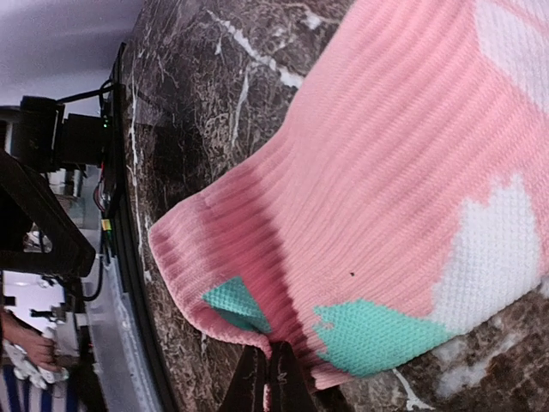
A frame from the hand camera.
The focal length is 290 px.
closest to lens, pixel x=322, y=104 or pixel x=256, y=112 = pixel x=322, y=104
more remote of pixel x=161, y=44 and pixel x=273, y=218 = pixel x=161, y=44
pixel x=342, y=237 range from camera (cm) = 7
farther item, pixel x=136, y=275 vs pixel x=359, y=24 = pixel x=136, y=275
